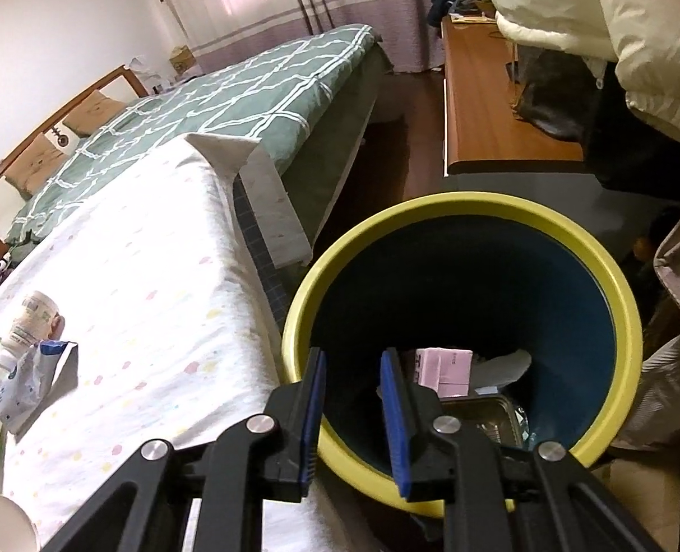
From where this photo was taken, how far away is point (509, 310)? I'd estimate 299 mm.
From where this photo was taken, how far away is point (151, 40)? I'd estimate 2416 mm.
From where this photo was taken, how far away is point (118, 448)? I'd estimate 151 mm.
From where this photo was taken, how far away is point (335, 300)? I'd estimate 266 mm.
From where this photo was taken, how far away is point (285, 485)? I'd estimate 64 mm.
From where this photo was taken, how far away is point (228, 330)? I'd estimate 186 mm.
